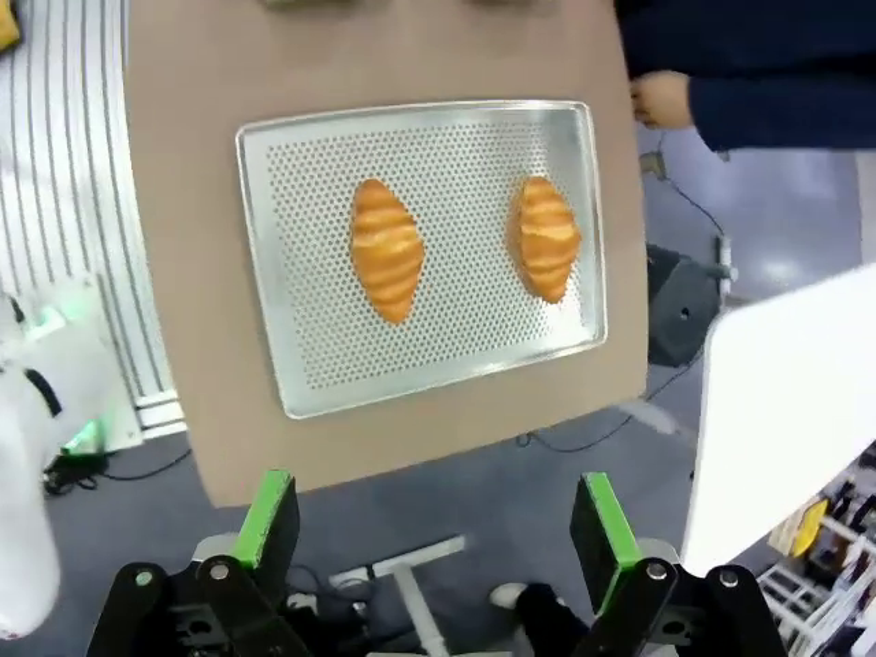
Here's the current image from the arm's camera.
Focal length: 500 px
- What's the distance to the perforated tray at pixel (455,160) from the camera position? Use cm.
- 51 cm
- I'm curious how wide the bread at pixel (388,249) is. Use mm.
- 70 mm
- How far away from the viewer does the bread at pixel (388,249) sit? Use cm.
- 47 cm
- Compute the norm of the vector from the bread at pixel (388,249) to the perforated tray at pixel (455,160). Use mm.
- 136 mm
